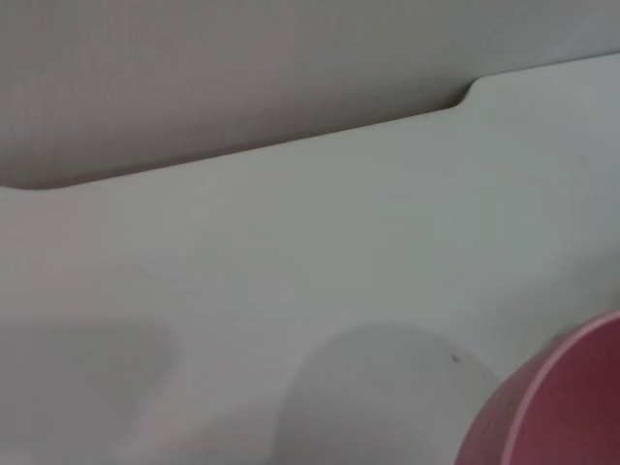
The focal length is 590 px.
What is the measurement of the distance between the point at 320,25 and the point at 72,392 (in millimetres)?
235

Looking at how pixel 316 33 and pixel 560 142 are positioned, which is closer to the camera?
pixel 316 33

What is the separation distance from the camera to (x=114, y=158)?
1.167ft

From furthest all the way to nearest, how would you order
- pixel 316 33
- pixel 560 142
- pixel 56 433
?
pixel 560 142
pixel 316 33
pixel 56 433

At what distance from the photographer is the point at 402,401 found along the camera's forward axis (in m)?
0.30

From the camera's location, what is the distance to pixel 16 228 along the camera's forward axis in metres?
0.29

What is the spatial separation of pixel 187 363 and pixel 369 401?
9.3cm

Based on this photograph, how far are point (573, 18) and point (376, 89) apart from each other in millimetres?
191

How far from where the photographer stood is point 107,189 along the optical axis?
0.32m

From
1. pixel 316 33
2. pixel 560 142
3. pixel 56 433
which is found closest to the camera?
pixel 56 433

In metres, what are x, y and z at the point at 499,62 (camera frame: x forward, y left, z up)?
(0.492, -0.162, 0.143)

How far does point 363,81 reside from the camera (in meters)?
0.41

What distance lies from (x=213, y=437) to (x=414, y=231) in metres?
0.18

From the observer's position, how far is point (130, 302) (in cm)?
29.0

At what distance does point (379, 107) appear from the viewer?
0.46 m

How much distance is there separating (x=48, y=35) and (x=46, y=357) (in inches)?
5.60

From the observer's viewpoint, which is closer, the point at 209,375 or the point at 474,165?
the point at 209,375

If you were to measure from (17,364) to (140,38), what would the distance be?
0.527 feet

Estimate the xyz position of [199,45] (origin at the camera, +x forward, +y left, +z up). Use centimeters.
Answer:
(31.0, 5.5, 9.9)

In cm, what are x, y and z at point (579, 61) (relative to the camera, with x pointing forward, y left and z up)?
(56.4, -26.1, 16.4)

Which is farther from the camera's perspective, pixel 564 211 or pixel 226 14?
pixel 564 211

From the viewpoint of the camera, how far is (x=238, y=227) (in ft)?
1.10

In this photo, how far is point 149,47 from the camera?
0.971ft
